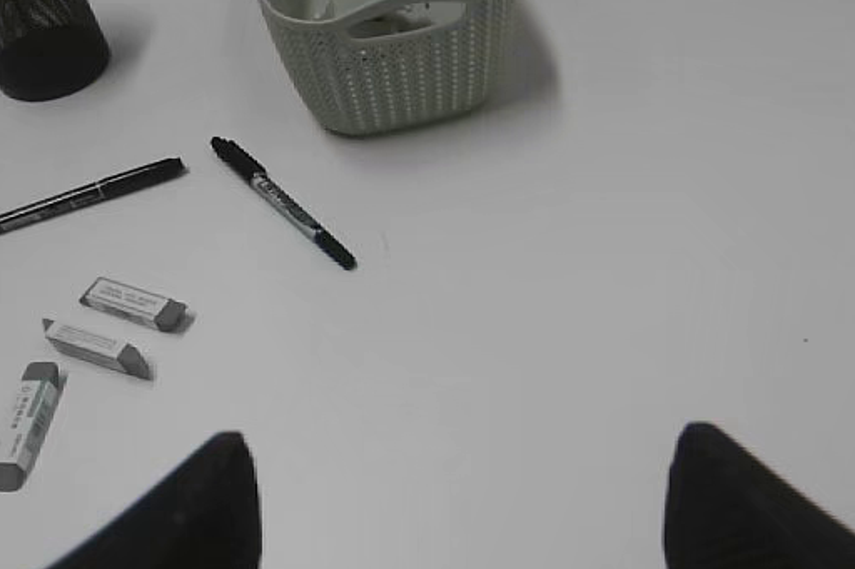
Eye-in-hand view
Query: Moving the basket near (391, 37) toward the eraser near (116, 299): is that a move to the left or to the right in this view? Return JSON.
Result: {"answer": "left"}
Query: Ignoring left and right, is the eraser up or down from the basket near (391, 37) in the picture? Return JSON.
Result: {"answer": "down"}
